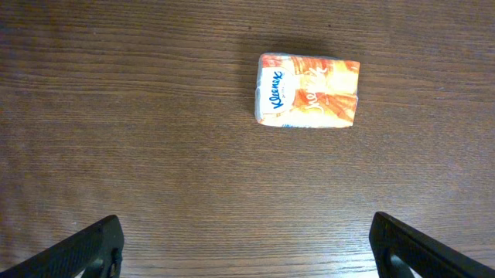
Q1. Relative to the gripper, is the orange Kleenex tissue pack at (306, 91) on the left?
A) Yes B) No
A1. B

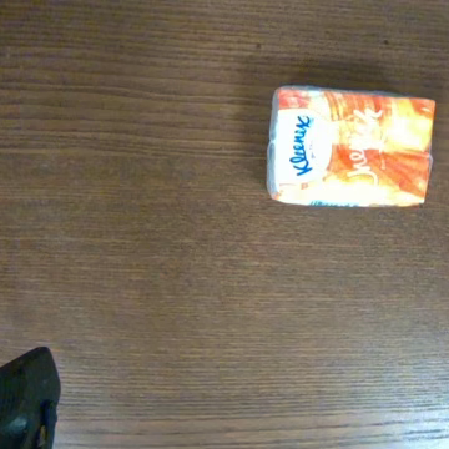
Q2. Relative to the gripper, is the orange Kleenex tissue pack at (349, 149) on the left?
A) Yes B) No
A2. B

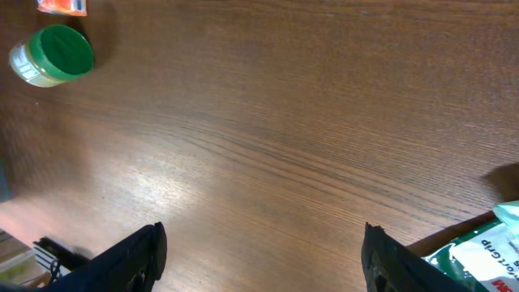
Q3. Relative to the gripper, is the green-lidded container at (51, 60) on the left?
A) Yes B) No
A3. A

